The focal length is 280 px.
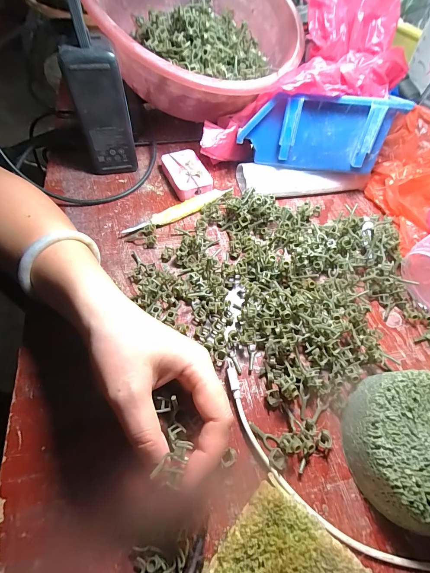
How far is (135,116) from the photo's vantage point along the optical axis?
15.58 inches

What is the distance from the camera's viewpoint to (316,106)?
29.9 cm

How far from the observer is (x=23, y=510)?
19.3 centimetres

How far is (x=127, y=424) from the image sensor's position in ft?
0.539

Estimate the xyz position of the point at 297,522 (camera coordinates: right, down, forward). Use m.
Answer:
(0.050, 0.143, 0.169)

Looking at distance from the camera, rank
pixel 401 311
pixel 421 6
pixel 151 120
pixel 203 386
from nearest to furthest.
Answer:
pixel 203 386 < pixel 401 311 < pixel 151 120 < pixel 421 6

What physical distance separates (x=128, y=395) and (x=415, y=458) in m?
0.193

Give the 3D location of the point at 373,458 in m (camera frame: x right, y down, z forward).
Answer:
(0.110, 0.120, 0.193)

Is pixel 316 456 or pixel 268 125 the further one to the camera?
pixel 268 125

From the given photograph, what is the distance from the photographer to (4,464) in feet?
0.677

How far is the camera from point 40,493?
0.650 ft

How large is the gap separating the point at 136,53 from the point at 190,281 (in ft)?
0.737

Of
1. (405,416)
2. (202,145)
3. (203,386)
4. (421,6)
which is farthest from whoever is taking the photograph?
(421,6)

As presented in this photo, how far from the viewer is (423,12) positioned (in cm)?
51.5

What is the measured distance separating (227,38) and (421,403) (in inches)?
16.12

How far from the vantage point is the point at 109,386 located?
0.541ft

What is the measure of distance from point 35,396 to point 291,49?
1.582ft

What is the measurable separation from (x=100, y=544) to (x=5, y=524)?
6.7 cm

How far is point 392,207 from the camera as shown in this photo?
346mm

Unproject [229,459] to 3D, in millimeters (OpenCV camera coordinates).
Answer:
(11, 130, 209)

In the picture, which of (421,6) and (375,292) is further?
(421,6)

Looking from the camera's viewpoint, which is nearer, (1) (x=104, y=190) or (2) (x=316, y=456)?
(2) (x=316, y=456)

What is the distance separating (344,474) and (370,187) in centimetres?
33.1
